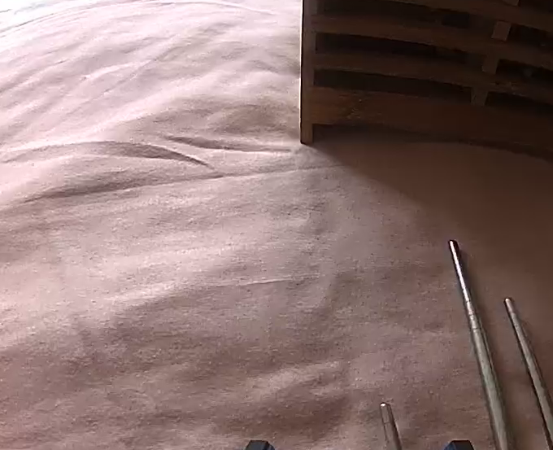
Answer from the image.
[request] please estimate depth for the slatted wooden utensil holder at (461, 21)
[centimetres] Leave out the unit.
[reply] 16.0
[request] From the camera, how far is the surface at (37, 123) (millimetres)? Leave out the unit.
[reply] 219
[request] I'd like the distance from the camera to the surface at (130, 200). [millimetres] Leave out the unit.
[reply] 180
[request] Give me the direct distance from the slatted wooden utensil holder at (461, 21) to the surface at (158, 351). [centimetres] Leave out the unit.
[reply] 14.7
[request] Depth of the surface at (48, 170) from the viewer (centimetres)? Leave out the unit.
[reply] 19.3
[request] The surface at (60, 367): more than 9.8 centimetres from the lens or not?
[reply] yep
